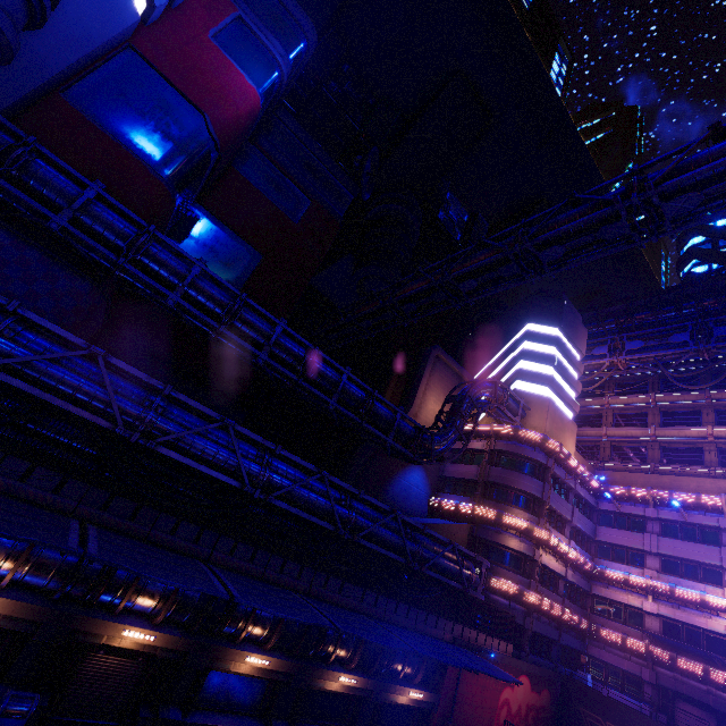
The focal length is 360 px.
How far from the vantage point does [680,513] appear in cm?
3180

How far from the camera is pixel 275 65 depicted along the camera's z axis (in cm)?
2583

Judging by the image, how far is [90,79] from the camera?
18.4 meters

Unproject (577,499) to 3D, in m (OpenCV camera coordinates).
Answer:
(21.15, 13.45, 35.72)

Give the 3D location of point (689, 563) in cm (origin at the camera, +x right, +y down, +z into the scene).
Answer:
(2701, 1658, 3006)

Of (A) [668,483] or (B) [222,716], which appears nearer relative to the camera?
(B) [222,716]

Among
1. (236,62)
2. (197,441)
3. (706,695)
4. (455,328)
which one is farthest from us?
(455,328)

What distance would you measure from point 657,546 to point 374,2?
7194 centimetres

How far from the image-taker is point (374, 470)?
31.6m

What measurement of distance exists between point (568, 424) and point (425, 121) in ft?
154

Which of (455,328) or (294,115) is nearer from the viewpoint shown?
(294,115)

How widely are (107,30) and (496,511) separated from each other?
3903 centimetres

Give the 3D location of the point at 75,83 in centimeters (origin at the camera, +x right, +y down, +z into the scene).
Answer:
(-1421, -1382, 1794)

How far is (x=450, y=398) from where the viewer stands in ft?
99.8

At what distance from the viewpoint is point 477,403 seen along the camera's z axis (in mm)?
31812

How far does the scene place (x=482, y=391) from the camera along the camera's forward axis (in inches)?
1236

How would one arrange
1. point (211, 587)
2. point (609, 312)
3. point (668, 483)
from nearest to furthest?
1. point (211, 587)
2. point (668, 483)
3. point (609, 312)

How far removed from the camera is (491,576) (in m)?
27.3

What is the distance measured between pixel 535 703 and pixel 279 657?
860 inches

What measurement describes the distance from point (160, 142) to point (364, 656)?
2938 cm

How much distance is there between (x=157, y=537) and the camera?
44.6 ft

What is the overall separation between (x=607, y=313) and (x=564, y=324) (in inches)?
544

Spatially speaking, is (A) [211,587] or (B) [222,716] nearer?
(A) [211,587]
